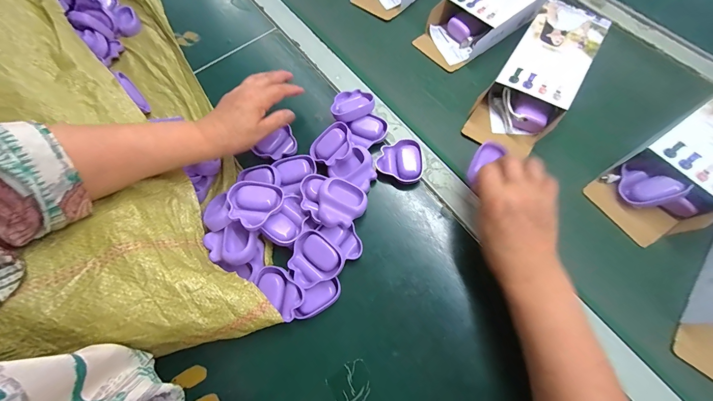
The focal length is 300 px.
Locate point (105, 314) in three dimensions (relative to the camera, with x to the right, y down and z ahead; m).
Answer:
(-0.224, 0.102, 0.267)

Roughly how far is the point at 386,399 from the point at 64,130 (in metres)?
0.409

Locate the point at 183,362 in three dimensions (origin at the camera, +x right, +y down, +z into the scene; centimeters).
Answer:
(-19.4, 18.2, 33.7)

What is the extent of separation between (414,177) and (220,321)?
0.278 m

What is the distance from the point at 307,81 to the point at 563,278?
0.432 metres

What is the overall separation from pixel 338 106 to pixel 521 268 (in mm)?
315

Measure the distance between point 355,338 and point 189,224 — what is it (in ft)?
0.781

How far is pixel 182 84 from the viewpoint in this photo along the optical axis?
49.0 cm

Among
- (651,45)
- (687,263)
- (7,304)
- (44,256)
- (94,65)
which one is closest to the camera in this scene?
(7,304)

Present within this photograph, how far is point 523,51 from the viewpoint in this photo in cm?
40.8

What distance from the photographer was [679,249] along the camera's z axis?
0.341 metres

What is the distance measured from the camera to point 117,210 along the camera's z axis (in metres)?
0.317

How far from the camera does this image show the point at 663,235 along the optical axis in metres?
0.353

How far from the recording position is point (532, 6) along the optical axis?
1.485 ft

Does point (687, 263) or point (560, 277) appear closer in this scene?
point (560, 277)

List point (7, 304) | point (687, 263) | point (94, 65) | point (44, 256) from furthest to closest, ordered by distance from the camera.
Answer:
point (94, 65), point (687, 263), point (44, 256), point (7, 304)

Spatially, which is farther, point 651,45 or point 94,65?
point 651,45

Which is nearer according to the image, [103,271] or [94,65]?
[103,271]

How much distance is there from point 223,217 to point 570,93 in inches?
18.06

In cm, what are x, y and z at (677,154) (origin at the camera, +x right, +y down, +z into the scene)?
(36.4, -5.2, 34.0)

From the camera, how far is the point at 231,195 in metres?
0.359

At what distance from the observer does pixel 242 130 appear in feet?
1.162

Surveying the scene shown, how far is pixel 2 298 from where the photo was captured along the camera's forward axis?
9.69 inches
